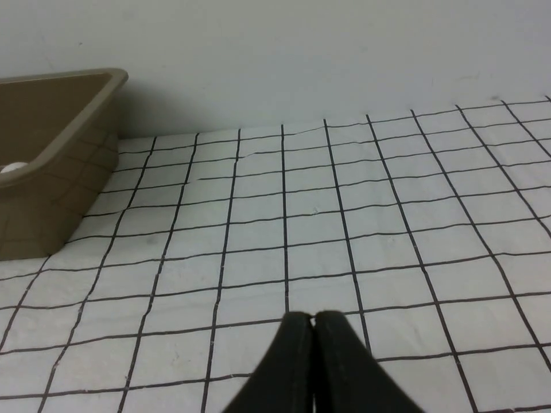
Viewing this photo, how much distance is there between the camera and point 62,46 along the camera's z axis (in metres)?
0.559

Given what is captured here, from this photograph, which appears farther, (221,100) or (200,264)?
(221,100)

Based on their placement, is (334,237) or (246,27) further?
(246,27)

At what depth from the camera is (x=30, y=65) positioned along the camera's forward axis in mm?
574

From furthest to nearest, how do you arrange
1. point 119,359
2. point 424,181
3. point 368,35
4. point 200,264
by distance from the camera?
point 368,35
point 424,181
point 200,264
point 119,359

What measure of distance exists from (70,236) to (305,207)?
0.660ft

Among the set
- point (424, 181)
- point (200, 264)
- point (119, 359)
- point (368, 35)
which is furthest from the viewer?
point (368, 35)

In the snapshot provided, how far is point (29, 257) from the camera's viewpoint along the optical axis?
433 millimetres

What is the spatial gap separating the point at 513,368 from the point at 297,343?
237 millimetres

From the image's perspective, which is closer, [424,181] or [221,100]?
[424,181]

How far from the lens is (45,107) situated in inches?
21.94

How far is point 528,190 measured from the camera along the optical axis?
0.422 m

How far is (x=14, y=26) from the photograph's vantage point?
55.1 cm

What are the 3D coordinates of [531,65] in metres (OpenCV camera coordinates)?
(0.272, -0.150, 0.548)

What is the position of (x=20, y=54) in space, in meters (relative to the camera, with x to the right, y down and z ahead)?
(-0.268, -0.160, 0.567)

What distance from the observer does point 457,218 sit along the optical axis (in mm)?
404

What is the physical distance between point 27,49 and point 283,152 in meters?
0.291

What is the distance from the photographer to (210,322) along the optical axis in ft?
1.138

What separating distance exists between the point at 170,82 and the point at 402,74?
251mm

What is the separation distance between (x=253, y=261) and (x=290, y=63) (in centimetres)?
25.6

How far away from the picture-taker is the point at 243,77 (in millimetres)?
568

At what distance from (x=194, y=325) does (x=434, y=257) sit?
0.175 meters

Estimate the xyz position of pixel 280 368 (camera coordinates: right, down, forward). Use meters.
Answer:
(0.001, 0.028, 0.088)
